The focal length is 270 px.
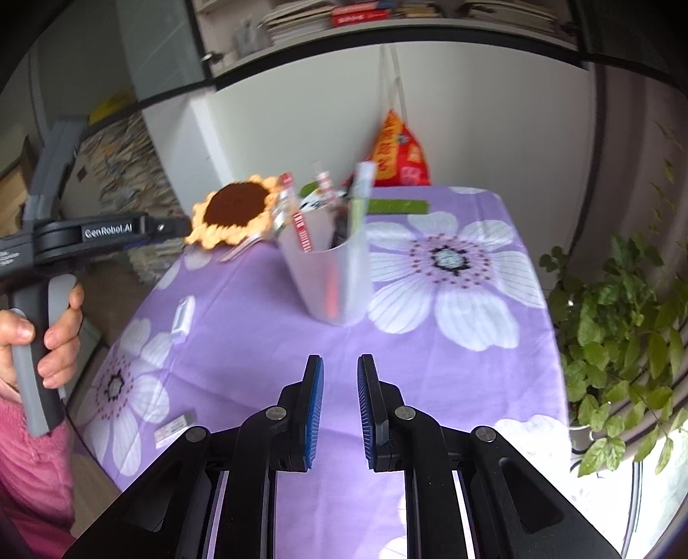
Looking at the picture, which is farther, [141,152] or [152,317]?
[141,152]

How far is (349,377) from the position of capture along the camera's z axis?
220mm

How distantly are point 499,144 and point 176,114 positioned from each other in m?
0.885

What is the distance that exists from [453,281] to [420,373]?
0.117 metres

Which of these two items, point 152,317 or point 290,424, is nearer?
point 290,424

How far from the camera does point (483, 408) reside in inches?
6.78

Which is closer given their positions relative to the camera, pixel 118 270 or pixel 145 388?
pixel 145 388

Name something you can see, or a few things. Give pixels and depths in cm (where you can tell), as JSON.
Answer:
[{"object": "red triangular bag", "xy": [400, 155], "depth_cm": 47.1}, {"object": "translucent white pen cup", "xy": [329, 277], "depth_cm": 21.6}, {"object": "purple flowered tablecloth", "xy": [430, 366], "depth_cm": 21.1}, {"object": "potted plant", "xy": [615, 323]}, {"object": "crocheted sunflower", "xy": [234, 211], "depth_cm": 39.3}]

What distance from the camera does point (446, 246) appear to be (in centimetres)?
31.3

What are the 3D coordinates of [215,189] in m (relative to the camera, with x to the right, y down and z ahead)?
(-0.392, -0.324, 0.715)

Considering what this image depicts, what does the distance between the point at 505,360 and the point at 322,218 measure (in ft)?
0.699

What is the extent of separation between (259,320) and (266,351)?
0.047 meters

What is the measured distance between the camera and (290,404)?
85mm

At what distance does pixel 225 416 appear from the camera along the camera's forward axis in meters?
0.209

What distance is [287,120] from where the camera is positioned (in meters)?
0.581

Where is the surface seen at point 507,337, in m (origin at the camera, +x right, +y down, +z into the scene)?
(0.154, 0.041, 0.210)

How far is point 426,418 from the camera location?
2.97 inches

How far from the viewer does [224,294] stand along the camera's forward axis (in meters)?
0.336
